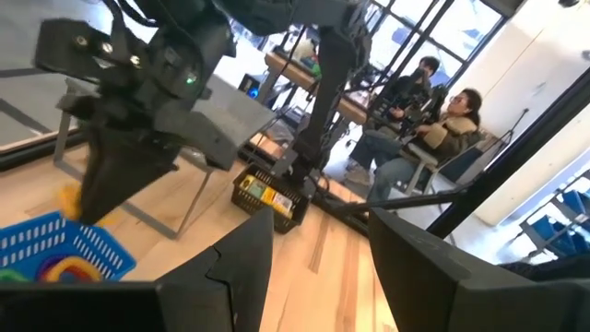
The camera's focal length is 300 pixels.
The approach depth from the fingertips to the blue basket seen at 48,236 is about 206 mm.
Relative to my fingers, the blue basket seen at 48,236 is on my left.
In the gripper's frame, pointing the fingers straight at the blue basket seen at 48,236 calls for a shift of 307 mm left and 141 mm down.
